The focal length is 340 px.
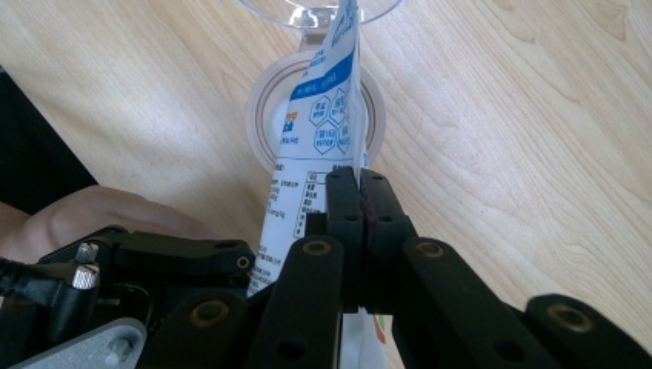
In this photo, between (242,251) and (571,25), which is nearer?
(242,251)

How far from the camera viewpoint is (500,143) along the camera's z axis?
0.284 m

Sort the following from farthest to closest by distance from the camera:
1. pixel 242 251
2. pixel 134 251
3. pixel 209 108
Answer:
1. pixel 209 108
2. pixel 242 251
3. pixel 134 251

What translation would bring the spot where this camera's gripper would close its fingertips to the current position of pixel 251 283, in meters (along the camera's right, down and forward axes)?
(-0.040, 0.036, 0.030)

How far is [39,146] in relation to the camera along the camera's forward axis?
28.1 centimetres

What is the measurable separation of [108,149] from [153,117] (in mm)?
46

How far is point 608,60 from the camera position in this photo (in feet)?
0.922

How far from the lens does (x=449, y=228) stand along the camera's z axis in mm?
287

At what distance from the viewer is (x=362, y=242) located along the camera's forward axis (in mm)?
84

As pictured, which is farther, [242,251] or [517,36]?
[517,36]

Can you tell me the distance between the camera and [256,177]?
0.280 meters

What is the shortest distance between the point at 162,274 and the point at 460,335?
110 millimetres

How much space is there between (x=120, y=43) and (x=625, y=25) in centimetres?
41.9

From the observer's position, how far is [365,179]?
114 millimetres

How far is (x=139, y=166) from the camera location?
277 mm

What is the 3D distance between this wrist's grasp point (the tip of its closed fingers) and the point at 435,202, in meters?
0.193

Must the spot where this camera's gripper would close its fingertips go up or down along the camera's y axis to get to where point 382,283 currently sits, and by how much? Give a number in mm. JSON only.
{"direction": "down", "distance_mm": 19}

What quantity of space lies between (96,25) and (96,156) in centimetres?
10.6

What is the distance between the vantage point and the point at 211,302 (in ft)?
0.194

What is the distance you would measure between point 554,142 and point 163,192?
1.096 ft

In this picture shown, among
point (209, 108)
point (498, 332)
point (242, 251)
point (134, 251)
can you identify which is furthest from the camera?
point (209, 108)

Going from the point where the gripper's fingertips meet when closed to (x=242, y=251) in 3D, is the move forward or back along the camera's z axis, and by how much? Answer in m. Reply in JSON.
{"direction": "forward", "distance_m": 0.027}

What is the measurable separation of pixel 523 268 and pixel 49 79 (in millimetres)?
430

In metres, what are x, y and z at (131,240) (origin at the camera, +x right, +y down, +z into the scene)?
(-0.072, 0.021, 0.123)

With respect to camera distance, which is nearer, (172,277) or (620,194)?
(172,277)

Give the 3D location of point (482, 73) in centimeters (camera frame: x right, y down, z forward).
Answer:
(13.2, -9.4, 27.9)

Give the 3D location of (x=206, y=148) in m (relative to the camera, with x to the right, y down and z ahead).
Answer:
(-0.099, -0.030, 0.277)
